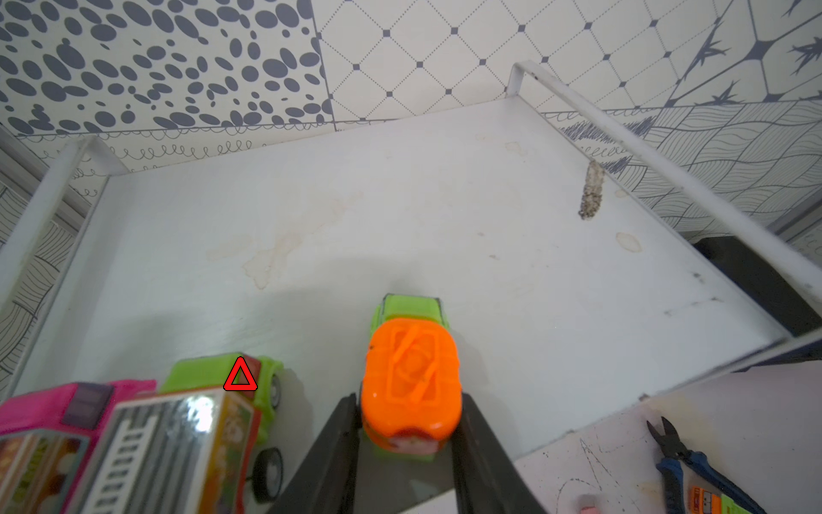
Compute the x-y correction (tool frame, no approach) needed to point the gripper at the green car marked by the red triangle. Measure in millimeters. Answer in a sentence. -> Move the gripper 47 mm to the left and 21 mm up.
